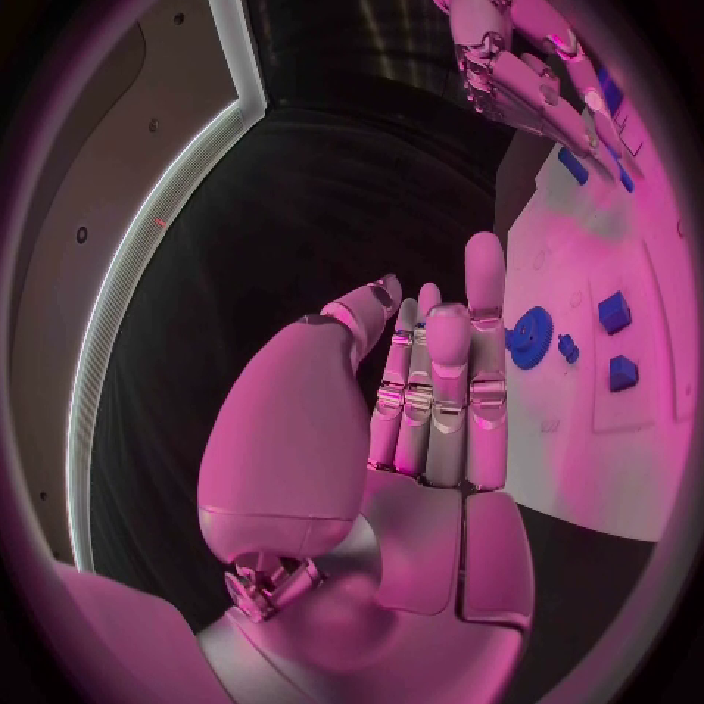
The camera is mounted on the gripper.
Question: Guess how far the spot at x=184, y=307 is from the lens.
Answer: 0.667m.

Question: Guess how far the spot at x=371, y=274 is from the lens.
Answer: 0.621m.

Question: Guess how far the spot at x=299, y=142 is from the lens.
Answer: 0.840m.

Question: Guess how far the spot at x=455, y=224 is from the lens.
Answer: 0.660m.

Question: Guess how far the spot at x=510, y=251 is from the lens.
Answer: 0.276m.

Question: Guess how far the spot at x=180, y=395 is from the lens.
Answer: 0.588m.

